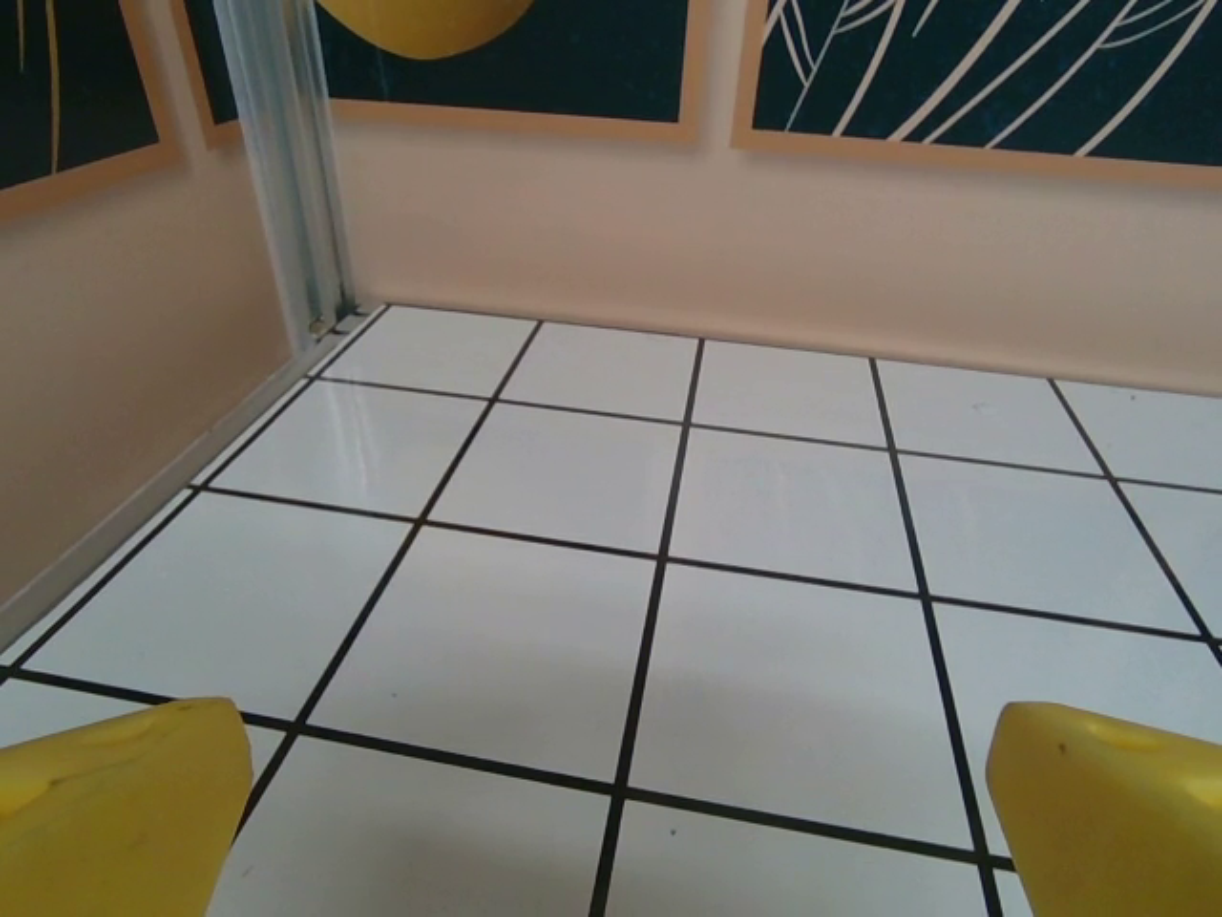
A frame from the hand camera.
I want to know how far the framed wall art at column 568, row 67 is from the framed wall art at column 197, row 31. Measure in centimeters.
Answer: About 19.6 centimeters apart.
